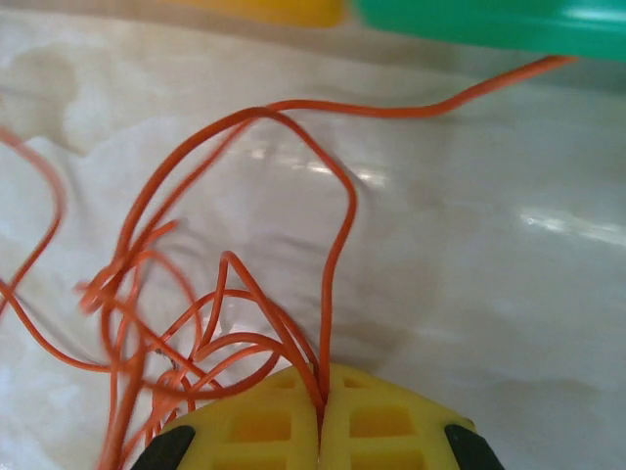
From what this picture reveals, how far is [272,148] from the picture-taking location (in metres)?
0.089

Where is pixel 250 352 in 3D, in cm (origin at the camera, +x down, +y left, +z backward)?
(2.9, 1.6, -10.0)

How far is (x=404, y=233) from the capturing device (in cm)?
8.3

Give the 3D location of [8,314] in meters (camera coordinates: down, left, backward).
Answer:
(0.025, 0.101, -0.127)

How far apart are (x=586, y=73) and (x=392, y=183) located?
3.9 centimetres

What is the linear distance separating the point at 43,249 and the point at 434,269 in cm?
11.4

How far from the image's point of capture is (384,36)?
0.256 feet

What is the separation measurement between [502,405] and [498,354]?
1.2 cm

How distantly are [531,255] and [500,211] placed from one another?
0.035 ft

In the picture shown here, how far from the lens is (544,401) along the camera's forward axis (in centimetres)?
8.0

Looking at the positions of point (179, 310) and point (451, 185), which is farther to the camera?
point (179, 310)

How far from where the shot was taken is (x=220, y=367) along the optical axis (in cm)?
10.2

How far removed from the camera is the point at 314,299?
0.303 feet

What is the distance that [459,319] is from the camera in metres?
0.083

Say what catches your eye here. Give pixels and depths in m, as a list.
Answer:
- green bin (489, 23): 0.048 m

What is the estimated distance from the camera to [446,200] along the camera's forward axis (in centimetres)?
8.0
